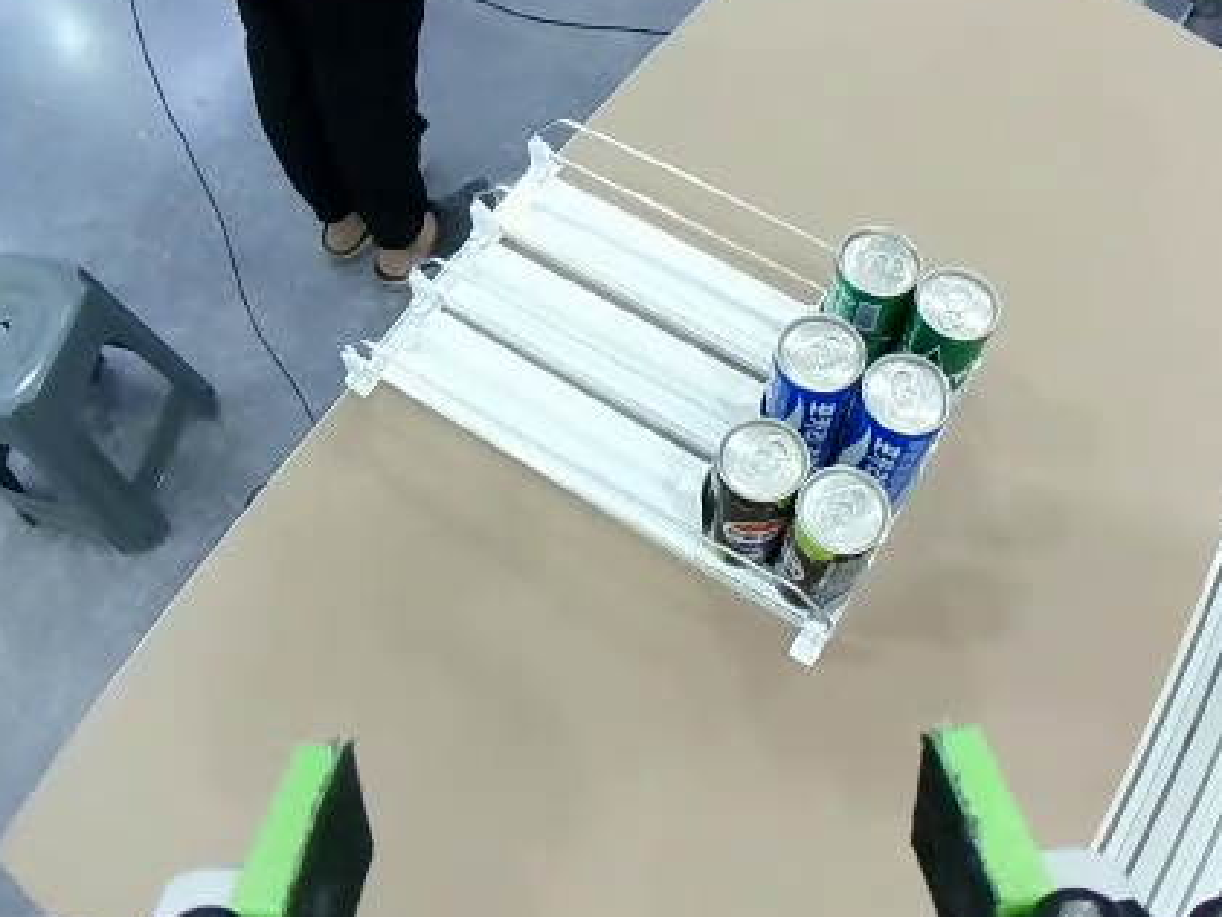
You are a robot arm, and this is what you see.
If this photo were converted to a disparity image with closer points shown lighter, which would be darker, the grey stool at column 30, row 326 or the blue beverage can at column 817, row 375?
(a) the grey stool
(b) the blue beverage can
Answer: (a) the grey stool
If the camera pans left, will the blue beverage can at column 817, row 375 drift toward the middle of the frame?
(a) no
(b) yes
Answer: (a) no
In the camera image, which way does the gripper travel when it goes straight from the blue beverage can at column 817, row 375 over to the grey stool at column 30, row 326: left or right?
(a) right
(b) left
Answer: (b) left
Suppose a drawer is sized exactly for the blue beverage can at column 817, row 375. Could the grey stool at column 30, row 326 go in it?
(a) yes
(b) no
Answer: (b) no
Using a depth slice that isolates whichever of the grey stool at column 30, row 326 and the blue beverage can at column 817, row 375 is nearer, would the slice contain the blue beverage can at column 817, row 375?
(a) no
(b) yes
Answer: (b) yes
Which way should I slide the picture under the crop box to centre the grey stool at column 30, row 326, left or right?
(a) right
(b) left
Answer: (a) right
